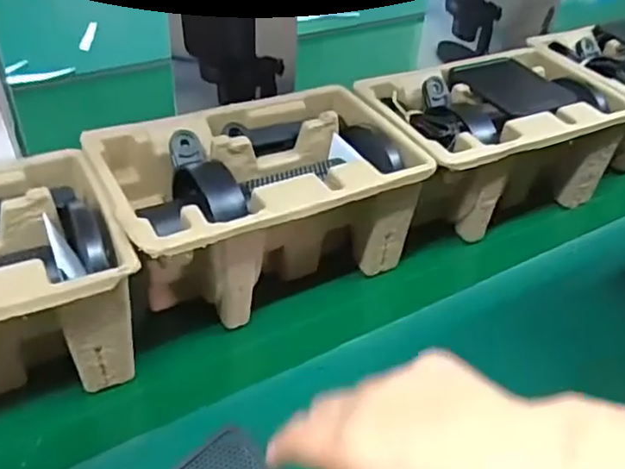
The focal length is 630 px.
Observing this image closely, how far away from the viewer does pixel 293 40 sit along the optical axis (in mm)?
583

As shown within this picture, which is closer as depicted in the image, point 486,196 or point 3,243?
point 3,243

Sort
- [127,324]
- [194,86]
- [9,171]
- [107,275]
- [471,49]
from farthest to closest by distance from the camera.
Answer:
[471,49], [194,86], [9,171], [127,324], [107,275]

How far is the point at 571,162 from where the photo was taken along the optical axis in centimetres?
58.4

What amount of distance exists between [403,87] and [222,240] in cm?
26.0

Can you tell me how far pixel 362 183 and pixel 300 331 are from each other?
0.131 meters

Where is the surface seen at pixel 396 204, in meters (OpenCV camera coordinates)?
(0.065, -0.023, 0.493)

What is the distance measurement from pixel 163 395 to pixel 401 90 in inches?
12.90

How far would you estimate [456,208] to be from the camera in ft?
1.849

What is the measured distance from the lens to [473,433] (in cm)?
25.1

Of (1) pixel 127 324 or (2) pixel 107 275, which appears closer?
(2) pixel 107 275

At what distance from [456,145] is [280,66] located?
7.40 inches

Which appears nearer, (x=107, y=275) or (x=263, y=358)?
(x=107, y=275)

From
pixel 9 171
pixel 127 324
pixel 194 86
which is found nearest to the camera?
pixel 127 324

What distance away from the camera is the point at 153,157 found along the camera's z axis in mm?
489

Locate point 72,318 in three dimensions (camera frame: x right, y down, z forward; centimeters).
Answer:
(-14.1, 4.9, 38.0)

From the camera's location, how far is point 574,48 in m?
0.688

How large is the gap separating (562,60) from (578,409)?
0.484m

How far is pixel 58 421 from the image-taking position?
42.0cm

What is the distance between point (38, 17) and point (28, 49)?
0.085 meters

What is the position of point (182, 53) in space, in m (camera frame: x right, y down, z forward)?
(-0.119, -0.166, 0.585)

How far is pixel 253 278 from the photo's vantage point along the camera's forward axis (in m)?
0.453

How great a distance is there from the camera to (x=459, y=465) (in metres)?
0.245
